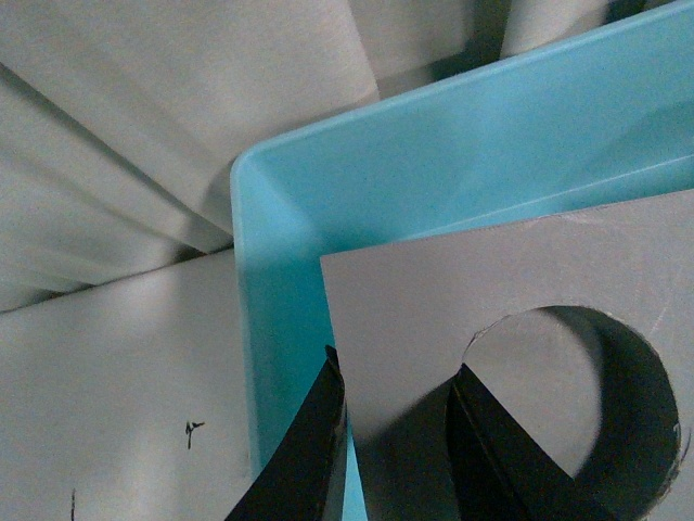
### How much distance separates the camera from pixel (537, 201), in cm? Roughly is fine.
25 centimetres.

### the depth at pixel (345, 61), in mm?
160 millimetres.

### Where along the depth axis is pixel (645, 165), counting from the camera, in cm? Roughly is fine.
23 centimetres.

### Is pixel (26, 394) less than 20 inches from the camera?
Yep.

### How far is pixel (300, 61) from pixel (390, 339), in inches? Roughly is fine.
4 inches.

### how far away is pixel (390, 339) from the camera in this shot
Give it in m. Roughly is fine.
0.09 metres.

